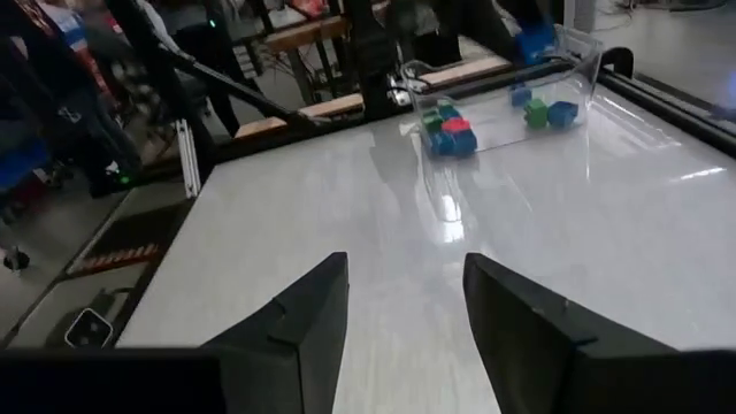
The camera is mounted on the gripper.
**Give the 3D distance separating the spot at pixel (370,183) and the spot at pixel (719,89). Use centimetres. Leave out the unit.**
247.2

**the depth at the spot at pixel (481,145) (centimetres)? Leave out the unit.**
57.2

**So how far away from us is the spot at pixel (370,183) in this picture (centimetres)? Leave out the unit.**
56.9

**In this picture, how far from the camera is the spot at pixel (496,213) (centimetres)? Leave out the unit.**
44.6

